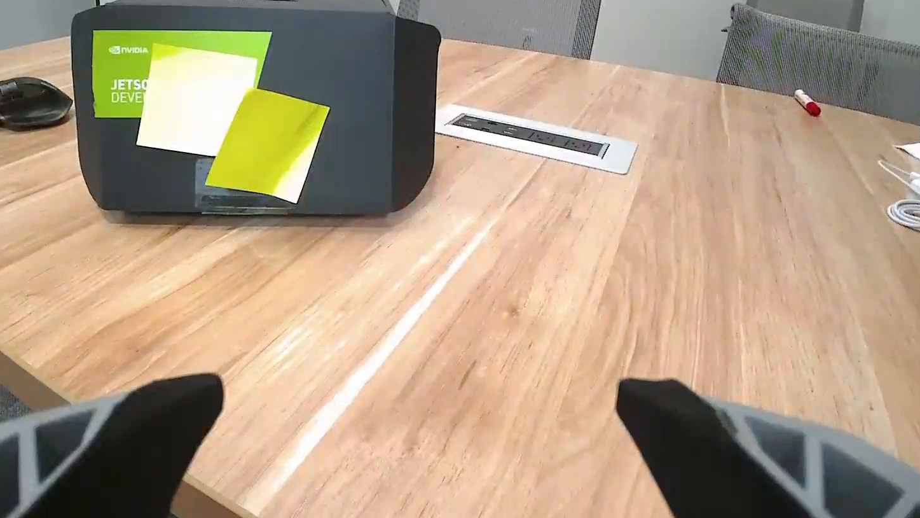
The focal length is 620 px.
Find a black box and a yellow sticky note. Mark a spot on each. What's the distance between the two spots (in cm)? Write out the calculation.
Black box: pixel (355, 59), depth ≈ 45.3 cm
Yellow sticky note: pixel (270, 142), depth ≈ 45.4 cm
Difference in the image plane ≈ 8.8 cm
Depth difference = 45.4 - 45.3 = 0.1 cm
Total distance = √(difference in the image plane² + depth difference²) = √(8.8² + 0.1²) = 8.8 cm
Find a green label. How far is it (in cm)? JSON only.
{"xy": [117, 51], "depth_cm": 43.6}
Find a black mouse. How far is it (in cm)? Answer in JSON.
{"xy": [16, 103], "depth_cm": 63.0}
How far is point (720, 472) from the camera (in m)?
0.080
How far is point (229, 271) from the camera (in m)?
0.415
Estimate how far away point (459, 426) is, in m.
0.305
